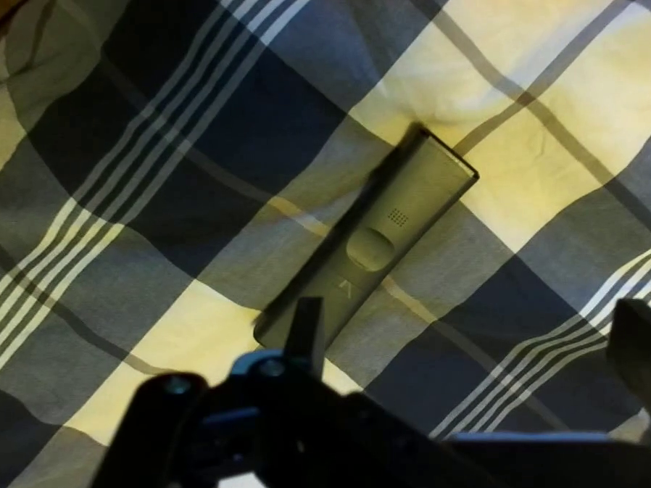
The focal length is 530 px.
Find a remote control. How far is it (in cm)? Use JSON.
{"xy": [370, 246], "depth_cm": 34.1}
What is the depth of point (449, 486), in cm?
7.4
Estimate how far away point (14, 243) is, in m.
0.359
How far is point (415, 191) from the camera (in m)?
0.328
